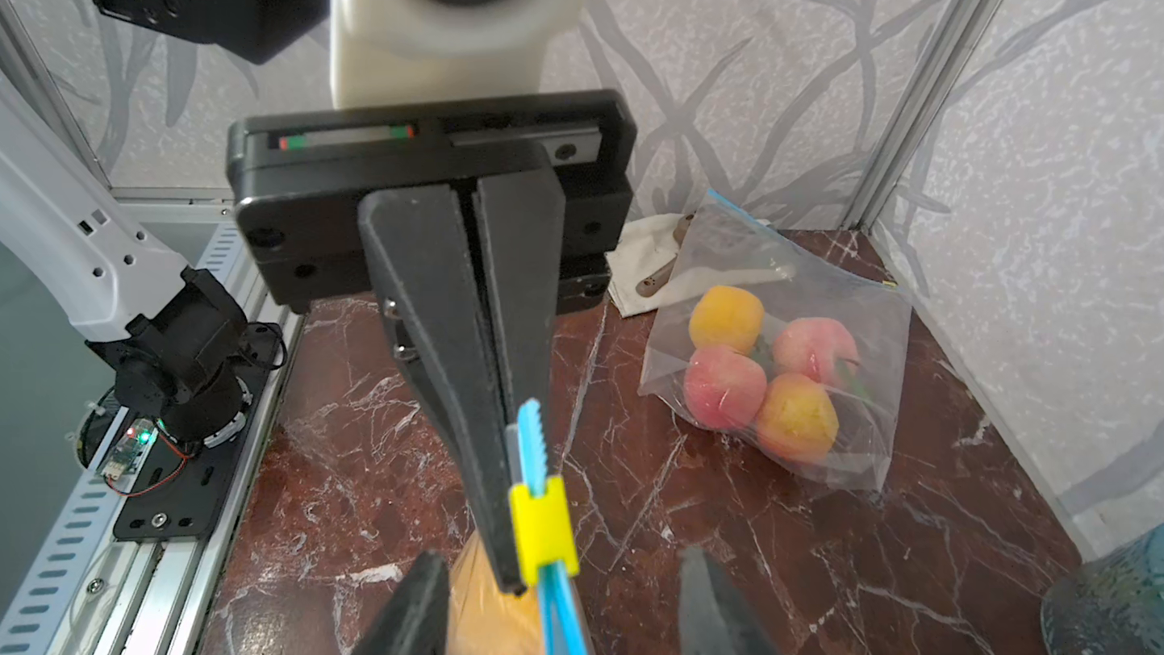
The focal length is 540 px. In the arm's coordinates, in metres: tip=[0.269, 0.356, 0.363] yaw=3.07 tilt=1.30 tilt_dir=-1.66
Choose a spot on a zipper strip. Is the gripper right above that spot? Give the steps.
Zipper strip: pixel (531, 438)
Spot straight below the gripper: (561, 578)
Offset right in the picture ≈ -0.007 m
Offset up in the picture ≈ 0.022 m
Picture right, in the arm's axes = (cos(yaw), sin(yaw)) = (cos(3.07), sin(3.07)) = (-0.997, 0.072)
Picture up, in the arm's axes = (-sin(yaw), cos(yaw)) = (-0.072, -0.997)
Move = offset right × picture right + offset up × picture up = -0.007 × (-0.997, 0.072) + 0.022 × (-0.072, -0.997) = (0.005, -0.022) m
Goal = tip + move = (0.269, 0.356) + (0.005, -0.022) = (0.274, 0.334) m
Length of the move = √(0.005² + (-0.022)²) = 0.023 m
Lined up (within 0.02 m)? 0.023 ≥ 0.02, so no
